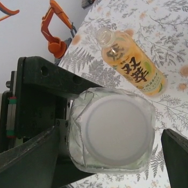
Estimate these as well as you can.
Counting only the direction the gripper points, the amber bottle near (131,69) is ahead of the jaw tips by 21 cm.
Seen from the wrist camera, the amber bottle near (131,69) is offset from the fingertips by 3 cm right.
